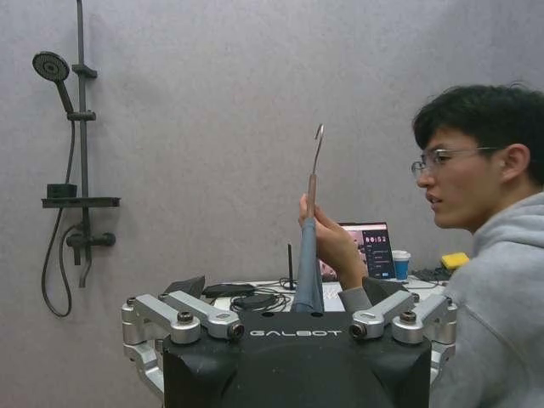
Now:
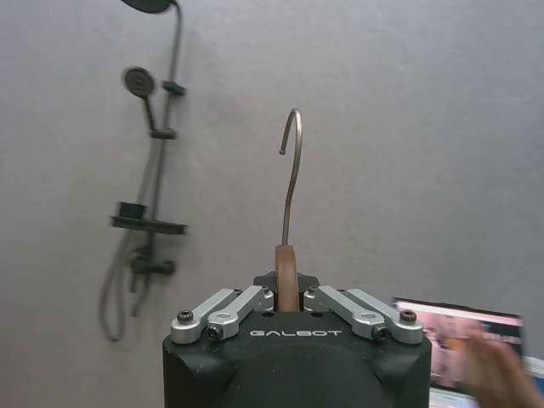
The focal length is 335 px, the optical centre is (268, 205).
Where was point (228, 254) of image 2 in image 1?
[162, 218]
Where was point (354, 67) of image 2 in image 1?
[249, 46]
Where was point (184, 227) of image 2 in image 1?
[117, 199]
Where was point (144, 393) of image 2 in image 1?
[101, 356]
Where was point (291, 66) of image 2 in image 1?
[195, 47]
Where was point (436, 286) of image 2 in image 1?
[332, 215]
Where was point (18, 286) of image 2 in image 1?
out of view
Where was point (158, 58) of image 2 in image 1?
[63, 40]
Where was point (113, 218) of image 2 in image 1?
[43, 200]
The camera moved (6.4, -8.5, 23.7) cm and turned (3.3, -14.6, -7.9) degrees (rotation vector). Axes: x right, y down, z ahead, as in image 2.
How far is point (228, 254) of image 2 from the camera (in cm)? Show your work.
Same point in image 1: (162, 218)
Lens distortion: small
With the camera's turn undone = (162, 218) rotated by (-3.3, 14.6, 7.9) degrees = (248, 228)
Disparity in y = 228 - 254 = -26 px
Pixels from centre = 228 - 205 = 23 px
Depth = (focal length * move down - pixels from centre * move ahead) / disparity = (335 * (-8.5) - 23 * 23.7) / (-26) = (-2847.5 - 545.1) / (-26) = -3392.6 / (-26) = 130.5 cm
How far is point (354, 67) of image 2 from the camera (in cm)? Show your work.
Same point in image 1: (249, 46)
Lens distortion: small
With the camera's turn undone = (249, 46) rotated by (-3.3, 14.6, 7.9) degrees = (355, 70)
Disparity in y = 70 - 67 = 3 px, too small to triangulate
Depth by eye ~ 122.8 cm
